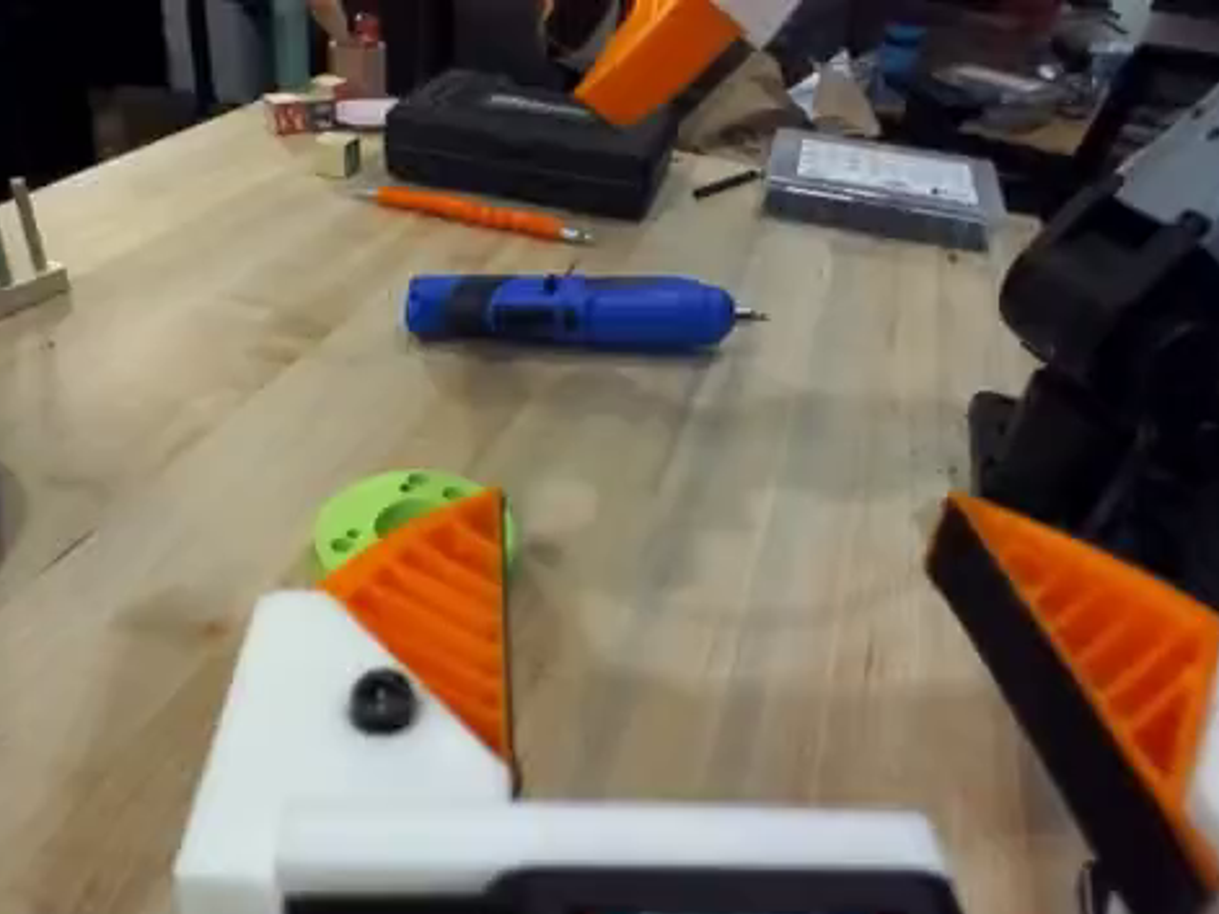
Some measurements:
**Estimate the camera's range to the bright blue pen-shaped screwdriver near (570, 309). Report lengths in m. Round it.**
Estimated at 0.57 m.

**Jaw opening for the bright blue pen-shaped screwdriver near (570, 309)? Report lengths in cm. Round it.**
I'd put it at 5 cm.

